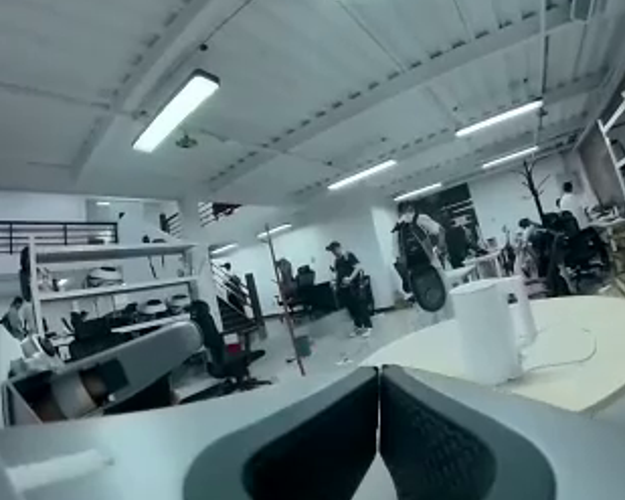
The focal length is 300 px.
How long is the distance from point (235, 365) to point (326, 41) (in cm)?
324.9

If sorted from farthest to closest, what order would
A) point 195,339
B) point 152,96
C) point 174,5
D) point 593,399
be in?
point 152,96 > point 174,5 > point 593,399 > point 195,339

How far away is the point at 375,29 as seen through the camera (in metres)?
2.086

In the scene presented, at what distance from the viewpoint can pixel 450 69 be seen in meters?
2.415

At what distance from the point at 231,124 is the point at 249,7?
63.01 inches

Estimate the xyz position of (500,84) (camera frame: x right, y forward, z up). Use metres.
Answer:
(2.284, 3.015, 2.094)

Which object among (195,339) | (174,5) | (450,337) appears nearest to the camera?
(195,339)

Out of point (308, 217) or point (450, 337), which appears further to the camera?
point (308, 217)

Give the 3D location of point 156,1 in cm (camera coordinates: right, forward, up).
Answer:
(-106.4, 154.5, 150.5)

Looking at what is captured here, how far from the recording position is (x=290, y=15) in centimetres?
187.6

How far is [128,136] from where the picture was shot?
118.72 inches

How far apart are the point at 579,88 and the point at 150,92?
5.231 m

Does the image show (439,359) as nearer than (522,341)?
No

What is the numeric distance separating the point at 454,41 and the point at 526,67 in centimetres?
129.0

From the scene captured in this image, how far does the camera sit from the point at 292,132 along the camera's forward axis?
12.133ft

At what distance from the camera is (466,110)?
368.1 centimetres

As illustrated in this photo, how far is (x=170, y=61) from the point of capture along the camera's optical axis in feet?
6.145

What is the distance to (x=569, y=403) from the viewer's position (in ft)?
1.367

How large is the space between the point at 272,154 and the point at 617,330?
394.9 cm

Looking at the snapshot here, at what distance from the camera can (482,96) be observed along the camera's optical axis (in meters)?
3.320

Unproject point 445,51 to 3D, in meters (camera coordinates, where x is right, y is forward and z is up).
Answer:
(1.214, 2.394, 1.921)

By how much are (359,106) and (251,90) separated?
1.141m

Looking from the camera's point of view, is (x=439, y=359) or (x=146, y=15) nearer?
(x=439, y=359)
